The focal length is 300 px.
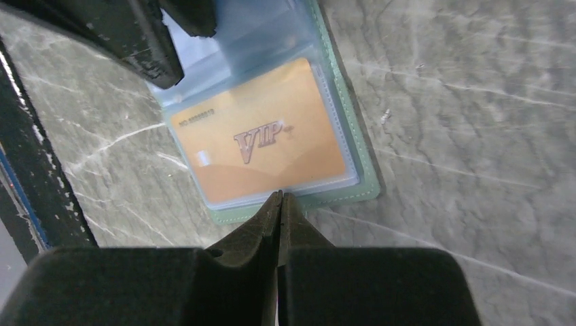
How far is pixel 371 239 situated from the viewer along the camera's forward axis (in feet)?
0.503

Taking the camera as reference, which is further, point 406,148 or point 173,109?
point 173,109

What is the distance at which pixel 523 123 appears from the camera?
11.2 centimetres

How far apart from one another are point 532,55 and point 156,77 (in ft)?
0.450

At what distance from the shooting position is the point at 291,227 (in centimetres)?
9.5

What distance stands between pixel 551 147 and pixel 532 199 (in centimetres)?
2.2

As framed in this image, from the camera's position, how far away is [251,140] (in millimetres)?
150

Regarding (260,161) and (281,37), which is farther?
(260,161)

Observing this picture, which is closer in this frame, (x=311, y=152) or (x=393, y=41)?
(x=393, y=41)

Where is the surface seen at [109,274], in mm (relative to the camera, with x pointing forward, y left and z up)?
(31, 20, -12)

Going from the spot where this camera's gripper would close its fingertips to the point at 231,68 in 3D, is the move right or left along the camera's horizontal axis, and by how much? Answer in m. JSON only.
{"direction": "left", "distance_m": 0.024}

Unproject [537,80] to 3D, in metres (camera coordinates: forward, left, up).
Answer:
(0.106, -0.089, 0.030)

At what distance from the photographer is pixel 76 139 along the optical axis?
21.1 cm

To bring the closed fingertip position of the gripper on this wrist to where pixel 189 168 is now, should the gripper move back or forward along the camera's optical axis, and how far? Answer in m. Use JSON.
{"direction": "forward", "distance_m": 0.026}

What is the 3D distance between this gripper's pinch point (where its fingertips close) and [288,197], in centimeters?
1.8

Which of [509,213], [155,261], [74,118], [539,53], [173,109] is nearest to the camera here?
[155,261]

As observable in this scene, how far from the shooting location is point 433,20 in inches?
4.37

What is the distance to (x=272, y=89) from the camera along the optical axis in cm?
13.8

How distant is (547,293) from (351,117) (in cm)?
11.8

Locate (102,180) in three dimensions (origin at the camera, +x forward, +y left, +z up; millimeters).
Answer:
(217, 142, -14)

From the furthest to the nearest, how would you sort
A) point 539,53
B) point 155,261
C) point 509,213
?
point 509,213 > point 539,53 > point 155,261

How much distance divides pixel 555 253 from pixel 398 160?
0.248 feet

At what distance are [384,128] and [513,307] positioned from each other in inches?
4.18

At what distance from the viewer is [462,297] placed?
3.0cm

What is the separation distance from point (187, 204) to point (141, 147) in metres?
0.047

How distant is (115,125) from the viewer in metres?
0.192

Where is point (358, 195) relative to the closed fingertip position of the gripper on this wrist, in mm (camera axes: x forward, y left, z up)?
(-3, -38, 2)
